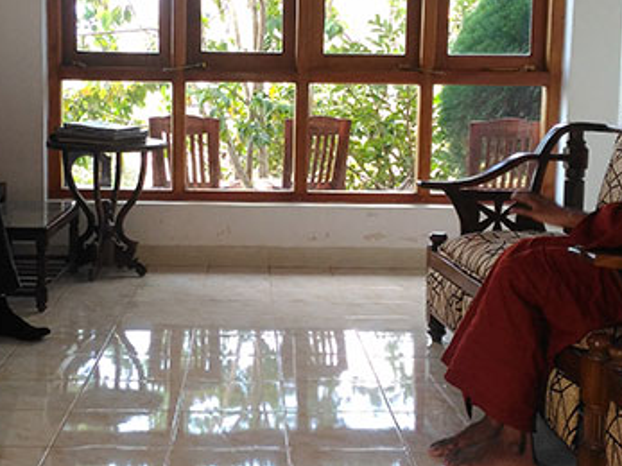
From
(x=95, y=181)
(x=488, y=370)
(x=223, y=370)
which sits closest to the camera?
(x=488, y=370)

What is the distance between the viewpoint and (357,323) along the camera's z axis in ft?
14.2

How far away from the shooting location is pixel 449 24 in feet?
18.6

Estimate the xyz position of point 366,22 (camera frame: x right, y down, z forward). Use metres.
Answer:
(0.31, -1.20, 5.64)

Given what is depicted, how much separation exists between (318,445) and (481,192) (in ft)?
5.13

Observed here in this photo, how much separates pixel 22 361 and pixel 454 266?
1.62 metres

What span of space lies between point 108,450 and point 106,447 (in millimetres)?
31

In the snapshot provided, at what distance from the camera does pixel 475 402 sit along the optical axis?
2.62 m

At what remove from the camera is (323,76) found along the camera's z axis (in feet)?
18.5

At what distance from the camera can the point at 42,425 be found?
2.91 m

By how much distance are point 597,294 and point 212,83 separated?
11.5ft

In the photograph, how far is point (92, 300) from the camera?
461 cm

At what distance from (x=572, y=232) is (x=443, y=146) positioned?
331 centimetres

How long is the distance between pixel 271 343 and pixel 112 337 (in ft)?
2.10

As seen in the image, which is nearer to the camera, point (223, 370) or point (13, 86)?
point (223, 370)

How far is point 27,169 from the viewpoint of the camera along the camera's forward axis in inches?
211

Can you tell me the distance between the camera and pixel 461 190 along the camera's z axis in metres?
4.02

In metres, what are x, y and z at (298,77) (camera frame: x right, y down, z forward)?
(-0.07, -0.88, 5.61)

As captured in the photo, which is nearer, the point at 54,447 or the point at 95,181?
the point at 54,447

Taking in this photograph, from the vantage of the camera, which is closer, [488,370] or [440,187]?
[488,370]

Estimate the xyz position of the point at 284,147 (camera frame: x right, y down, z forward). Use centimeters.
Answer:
(-16, -50, 577)

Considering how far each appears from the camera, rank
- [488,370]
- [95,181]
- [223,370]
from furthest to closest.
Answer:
[95,181]
[223,370]
[488,370]

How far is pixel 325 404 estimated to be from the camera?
320 cm
